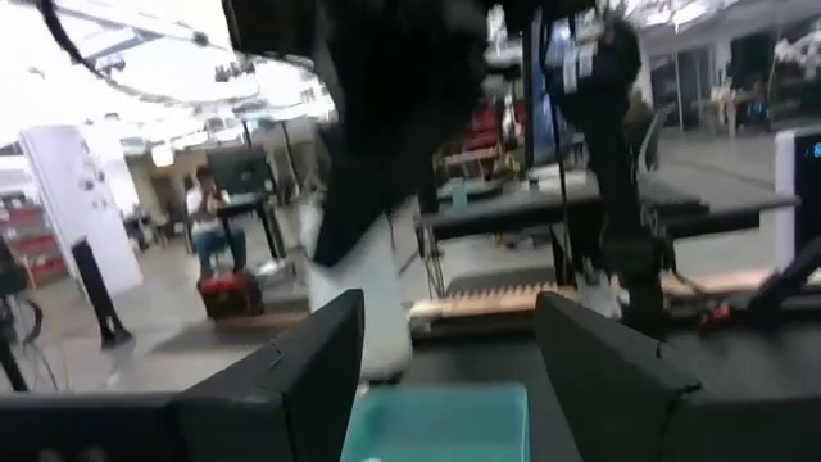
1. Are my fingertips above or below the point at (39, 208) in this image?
below
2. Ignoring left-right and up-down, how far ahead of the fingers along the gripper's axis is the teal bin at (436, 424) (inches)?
10.1 inches
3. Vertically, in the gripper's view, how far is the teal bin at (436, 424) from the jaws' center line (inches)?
down: 11.5 inches
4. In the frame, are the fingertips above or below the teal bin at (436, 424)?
above
